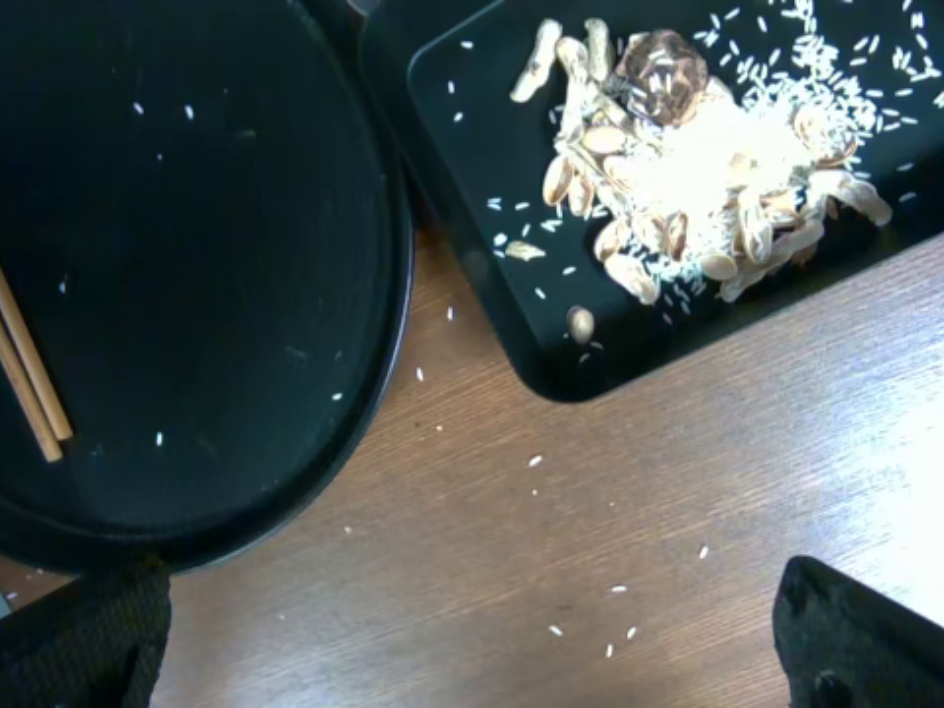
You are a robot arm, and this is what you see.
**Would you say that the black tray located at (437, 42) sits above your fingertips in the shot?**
yes

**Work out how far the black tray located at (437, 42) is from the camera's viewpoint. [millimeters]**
296 mm

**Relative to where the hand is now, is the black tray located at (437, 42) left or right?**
left

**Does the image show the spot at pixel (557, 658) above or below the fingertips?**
below

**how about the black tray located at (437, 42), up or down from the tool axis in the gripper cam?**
up

